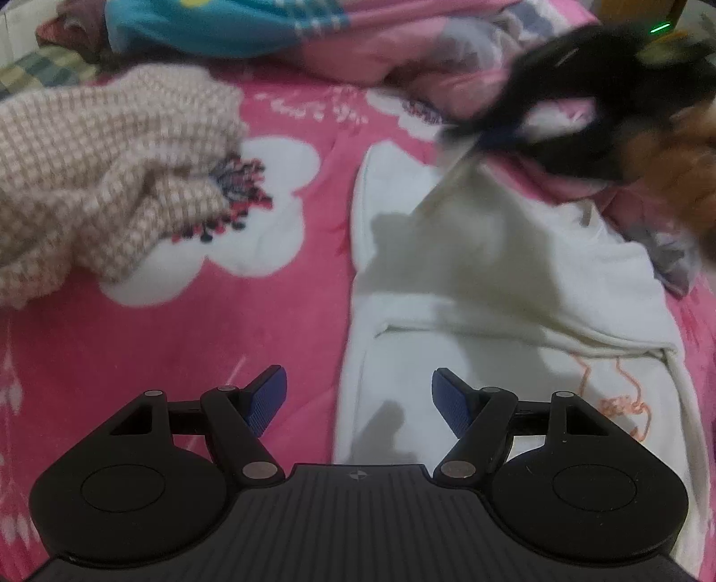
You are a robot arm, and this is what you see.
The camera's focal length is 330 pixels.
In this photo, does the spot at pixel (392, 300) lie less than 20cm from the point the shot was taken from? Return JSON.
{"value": false}

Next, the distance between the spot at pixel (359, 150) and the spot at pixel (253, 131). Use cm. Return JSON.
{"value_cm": 12.4}

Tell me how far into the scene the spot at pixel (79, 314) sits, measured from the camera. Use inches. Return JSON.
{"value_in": 7.1}

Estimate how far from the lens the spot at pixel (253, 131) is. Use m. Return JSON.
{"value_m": 0.336}

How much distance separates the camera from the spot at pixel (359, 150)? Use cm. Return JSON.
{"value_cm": 35.7}

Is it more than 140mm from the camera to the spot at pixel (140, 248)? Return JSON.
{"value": true}

